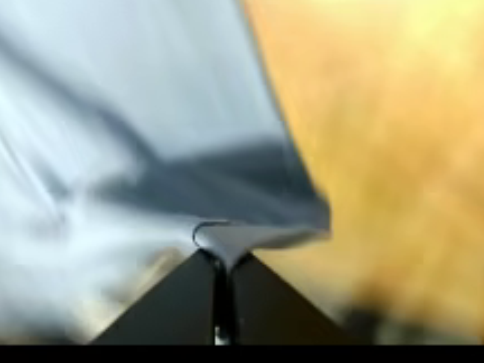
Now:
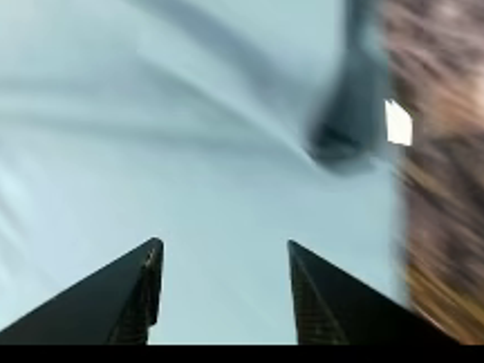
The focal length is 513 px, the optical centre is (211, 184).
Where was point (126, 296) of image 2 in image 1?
on the gripper
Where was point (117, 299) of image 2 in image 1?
on the gripper
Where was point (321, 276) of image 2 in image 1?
on the gripper
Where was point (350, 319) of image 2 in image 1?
on the gripper
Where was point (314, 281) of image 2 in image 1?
on the gripper
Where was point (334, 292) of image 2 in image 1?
on the gripper
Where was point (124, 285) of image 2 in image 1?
on the gripper
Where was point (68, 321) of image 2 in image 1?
on the gripper
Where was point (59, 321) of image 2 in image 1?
on the gripper
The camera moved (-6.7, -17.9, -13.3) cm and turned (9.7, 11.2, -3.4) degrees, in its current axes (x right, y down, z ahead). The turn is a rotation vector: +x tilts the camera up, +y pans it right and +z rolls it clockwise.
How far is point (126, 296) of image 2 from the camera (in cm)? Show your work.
Match in image 1: it moves with the camera, so can't triangulate
Depth ≈ 12.5 cm
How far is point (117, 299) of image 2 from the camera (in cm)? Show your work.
Match in image 1: it moves with the camera, so can't triangulate
Depth ≈ 12.0 cm
